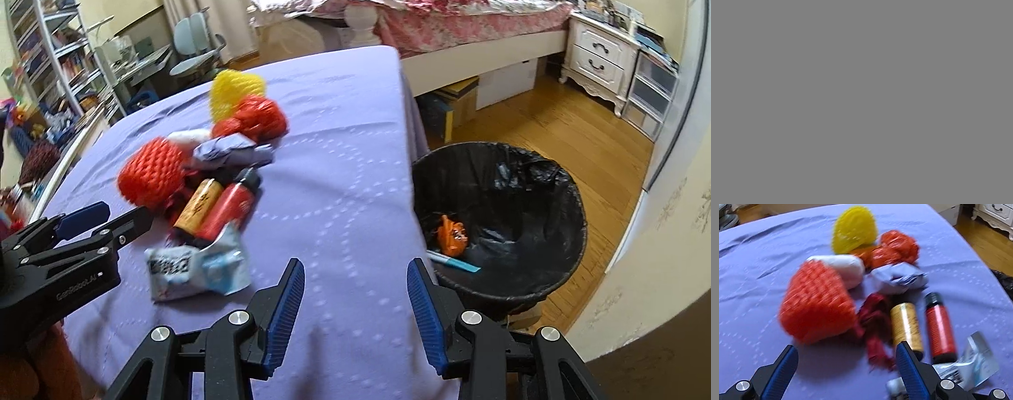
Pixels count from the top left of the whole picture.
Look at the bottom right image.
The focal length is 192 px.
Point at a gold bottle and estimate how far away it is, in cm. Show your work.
Position in the image: (906, 325)
Edge pixels: (892, 333), (919, 327)
Size in pixels = sqrt((919 - 892)^2 + (333 - 327)^2) = 28 px
Real size ≈ 2.3 cm
Depth = focal length * real size / size in pixels = 192 * 2.3 / 28 = 15.8 cm
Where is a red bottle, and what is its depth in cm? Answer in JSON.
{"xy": [939, 328], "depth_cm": 14.8}
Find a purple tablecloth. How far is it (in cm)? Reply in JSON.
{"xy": [719, 308], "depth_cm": 21.7}
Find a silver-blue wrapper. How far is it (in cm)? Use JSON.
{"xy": [966, 368], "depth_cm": 11.4}
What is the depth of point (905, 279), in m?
0.177
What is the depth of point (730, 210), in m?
2.161
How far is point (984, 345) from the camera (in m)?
0.123
